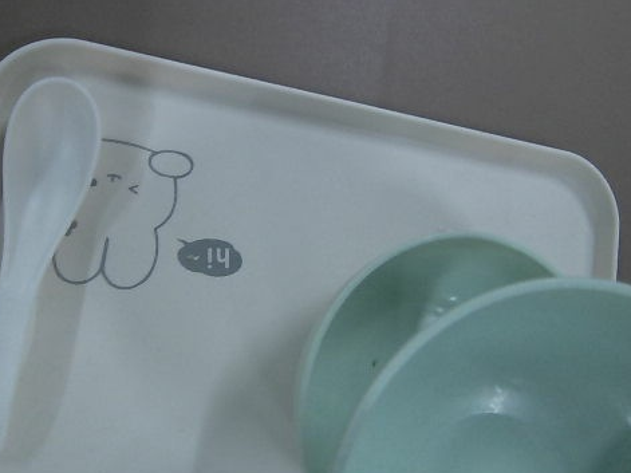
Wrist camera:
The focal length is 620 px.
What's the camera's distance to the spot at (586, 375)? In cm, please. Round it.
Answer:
It's about 20 cm away.
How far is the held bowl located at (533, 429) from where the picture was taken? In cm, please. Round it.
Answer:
Around 21 cm.
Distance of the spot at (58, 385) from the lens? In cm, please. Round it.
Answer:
Close to 25 cm.
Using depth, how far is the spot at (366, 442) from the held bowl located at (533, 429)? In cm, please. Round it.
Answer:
6 cm
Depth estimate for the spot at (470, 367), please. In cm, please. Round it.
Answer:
20 cm from the camera.
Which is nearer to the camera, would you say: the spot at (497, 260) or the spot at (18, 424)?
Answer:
Looks like the spot at (18, 424).
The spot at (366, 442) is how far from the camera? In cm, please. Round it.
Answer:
Maybe 19 cm.
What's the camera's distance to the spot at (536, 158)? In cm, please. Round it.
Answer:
Depth: 33 cm.
